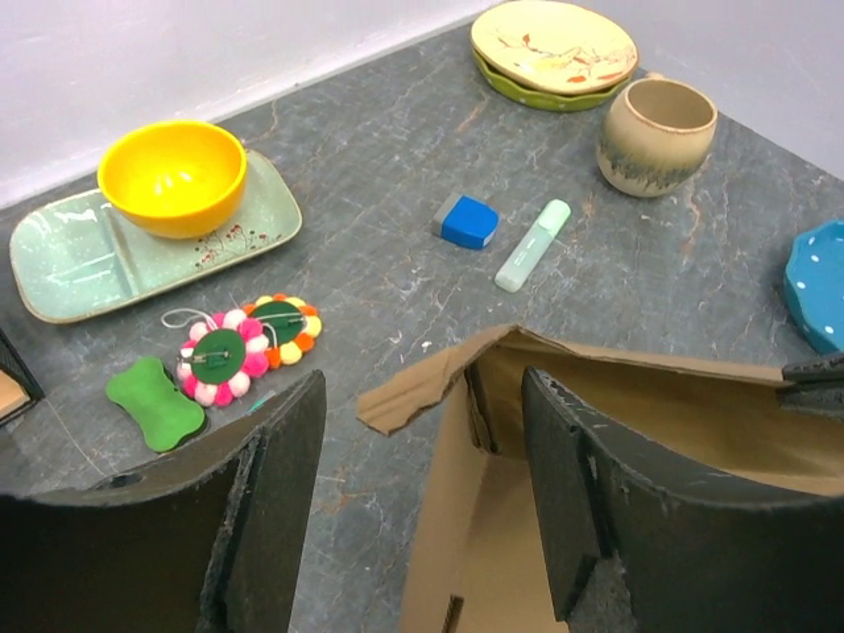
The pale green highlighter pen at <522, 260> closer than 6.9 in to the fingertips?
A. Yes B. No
B.

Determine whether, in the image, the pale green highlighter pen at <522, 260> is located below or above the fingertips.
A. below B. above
B.

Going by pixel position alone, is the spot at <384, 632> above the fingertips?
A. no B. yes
A.

